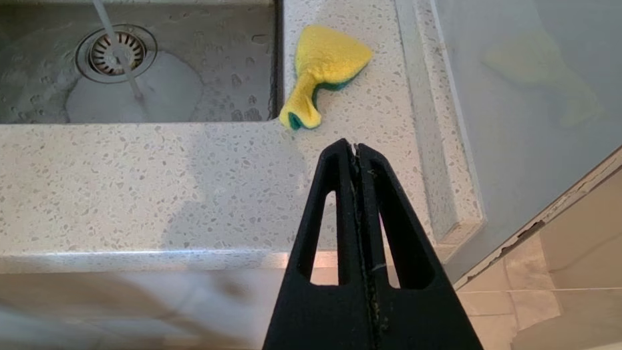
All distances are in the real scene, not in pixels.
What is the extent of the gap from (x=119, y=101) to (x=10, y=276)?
343 millimetres

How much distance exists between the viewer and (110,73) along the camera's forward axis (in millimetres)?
630

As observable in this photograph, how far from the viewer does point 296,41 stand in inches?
14.77

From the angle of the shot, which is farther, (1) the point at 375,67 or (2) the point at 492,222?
(1) the point at 375,67

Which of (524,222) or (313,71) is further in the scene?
(313,71)

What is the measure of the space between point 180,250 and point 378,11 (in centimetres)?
27.3

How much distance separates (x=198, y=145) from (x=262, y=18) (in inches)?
16.83

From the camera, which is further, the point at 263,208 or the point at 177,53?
the point at 177,53

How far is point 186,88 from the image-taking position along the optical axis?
623 mm

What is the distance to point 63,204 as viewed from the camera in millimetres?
301

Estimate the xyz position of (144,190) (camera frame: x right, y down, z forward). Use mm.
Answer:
(-120, 11, 308)

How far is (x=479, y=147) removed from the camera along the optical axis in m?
0.270

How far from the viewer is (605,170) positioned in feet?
0.558

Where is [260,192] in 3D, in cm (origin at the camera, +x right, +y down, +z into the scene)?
(-3.7, 1.2, 31.0)

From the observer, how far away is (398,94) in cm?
35.6

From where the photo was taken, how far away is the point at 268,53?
2.164 feet

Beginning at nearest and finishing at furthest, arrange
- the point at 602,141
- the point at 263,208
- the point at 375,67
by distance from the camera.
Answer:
the point at 602,141, the point at 263,208, the point at 375,67

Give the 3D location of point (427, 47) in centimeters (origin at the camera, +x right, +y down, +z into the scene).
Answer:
(8.8, -9.6, 32.4)

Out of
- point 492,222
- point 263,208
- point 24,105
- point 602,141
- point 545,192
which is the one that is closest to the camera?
point 602,141

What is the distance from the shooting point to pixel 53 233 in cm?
29.1

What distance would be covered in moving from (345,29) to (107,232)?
256mm

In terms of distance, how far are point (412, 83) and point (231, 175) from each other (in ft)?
0.536

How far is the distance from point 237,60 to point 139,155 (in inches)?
14.42
